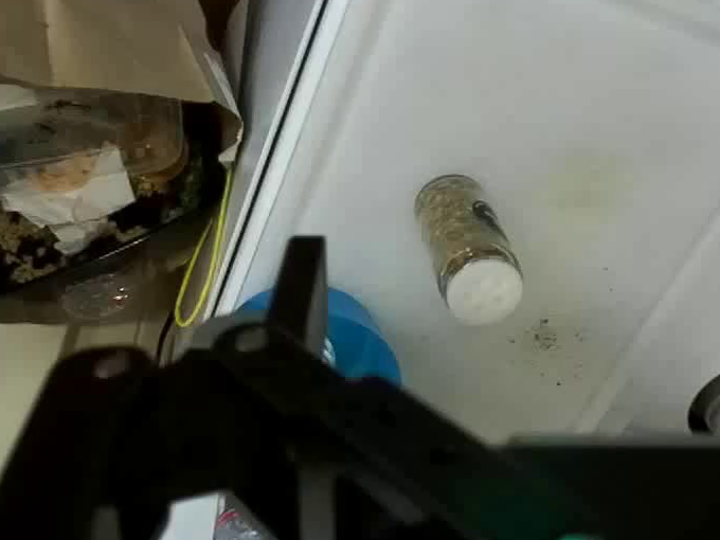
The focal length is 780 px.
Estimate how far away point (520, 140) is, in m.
0.447
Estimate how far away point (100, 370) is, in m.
0.104
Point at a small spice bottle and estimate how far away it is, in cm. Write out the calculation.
Pixel: (475, 263)
Endpoints: (432, 263), (505, 234)
Apparent span = √((505 - 432)² + (263 - 234)²) = 79 px
Real span ≈ 4.0 cm
Depth = focal length · real span / apparent span = 780 · 4.0 / 79 = 39.5 cm
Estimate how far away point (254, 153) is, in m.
0.480
